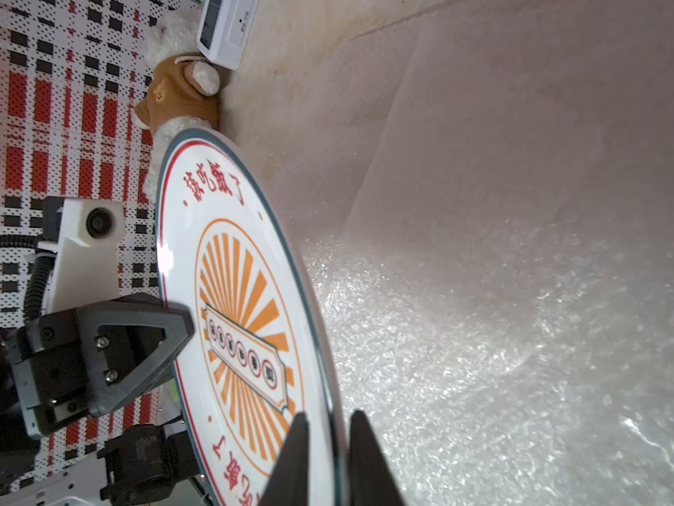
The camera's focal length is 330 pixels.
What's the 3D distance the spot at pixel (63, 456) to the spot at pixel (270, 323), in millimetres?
840 mm

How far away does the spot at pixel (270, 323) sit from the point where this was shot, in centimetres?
13.2 cm

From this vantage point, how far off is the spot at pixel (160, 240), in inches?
7.9 in

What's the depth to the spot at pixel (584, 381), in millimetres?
191 mm

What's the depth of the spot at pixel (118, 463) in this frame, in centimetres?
42.3 cm

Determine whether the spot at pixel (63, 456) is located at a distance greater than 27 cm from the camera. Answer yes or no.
yes

